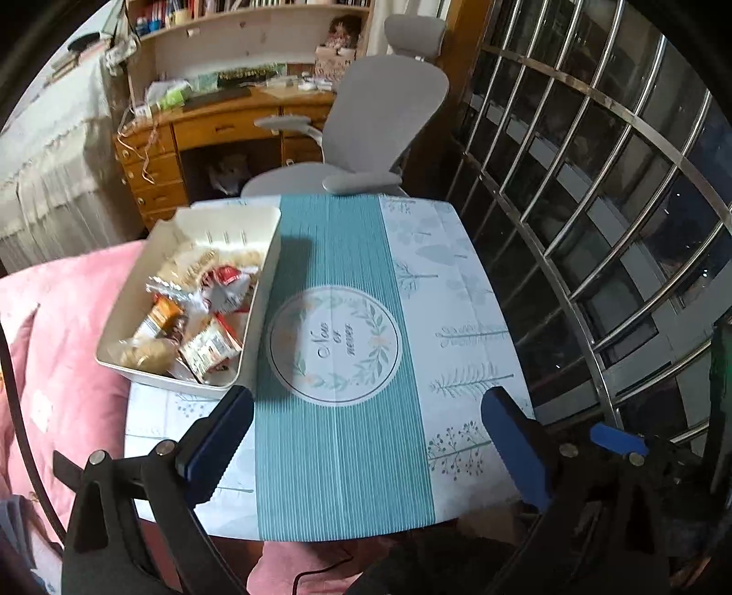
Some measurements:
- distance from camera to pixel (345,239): 555 millimetres
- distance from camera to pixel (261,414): 353 millimetres
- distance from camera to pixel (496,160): 668 millimetres
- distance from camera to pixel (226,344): 313 millimetres
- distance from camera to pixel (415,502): 314 millimetres
